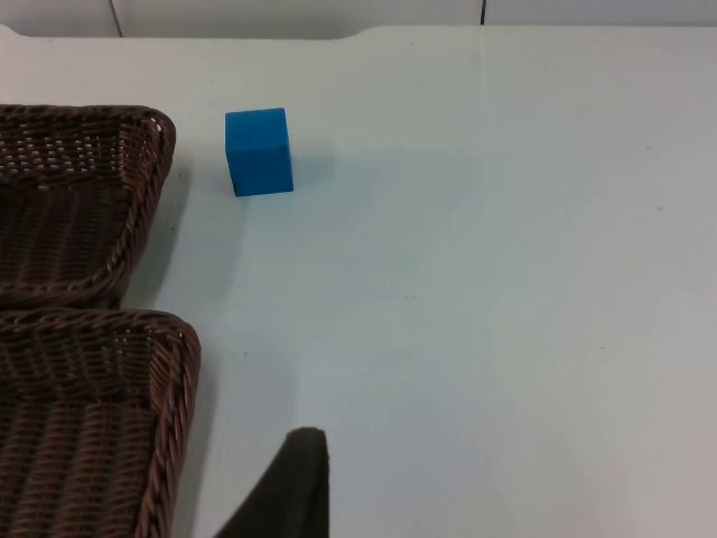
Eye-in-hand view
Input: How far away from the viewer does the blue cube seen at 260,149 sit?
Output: 537mm
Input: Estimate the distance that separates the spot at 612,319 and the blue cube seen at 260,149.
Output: 291mm
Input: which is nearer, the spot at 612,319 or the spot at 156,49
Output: the spot at 612,319
